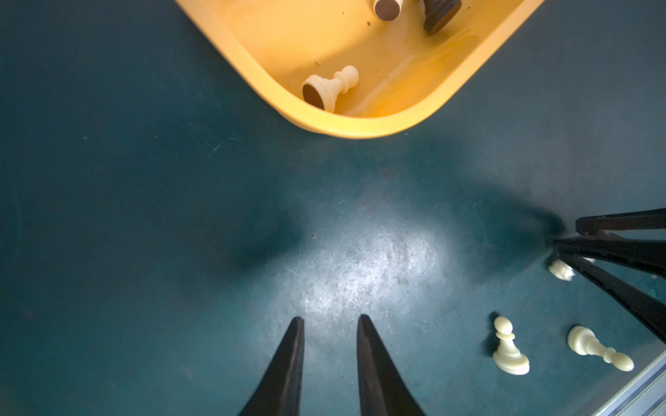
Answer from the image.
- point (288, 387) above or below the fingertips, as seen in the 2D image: below
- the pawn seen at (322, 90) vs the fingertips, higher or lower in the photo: higher
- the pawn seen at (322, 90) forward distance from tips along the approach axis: 3 in
